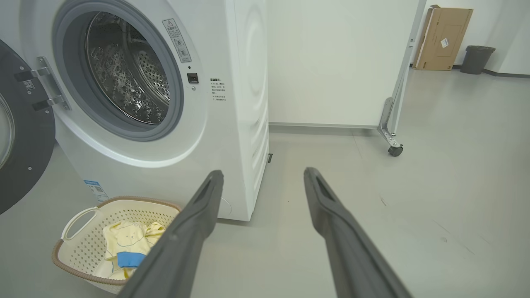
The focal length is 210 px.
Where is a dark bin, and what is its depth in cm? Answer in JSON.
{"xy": [478, 59], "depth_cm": 224.4}
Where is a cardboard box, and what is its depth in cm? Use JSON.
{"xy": [445, 39], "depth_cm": 224.6}
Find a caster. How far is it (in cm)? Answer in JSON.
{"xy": [395, 150], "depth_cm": 94.8}
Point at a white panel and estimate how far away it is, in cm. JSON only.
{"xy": [331, 61], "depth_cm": 94.9}
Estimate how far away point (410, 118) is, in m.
1.295
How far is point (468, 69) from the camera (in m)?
2.342
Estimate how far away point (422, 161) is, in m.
0.912
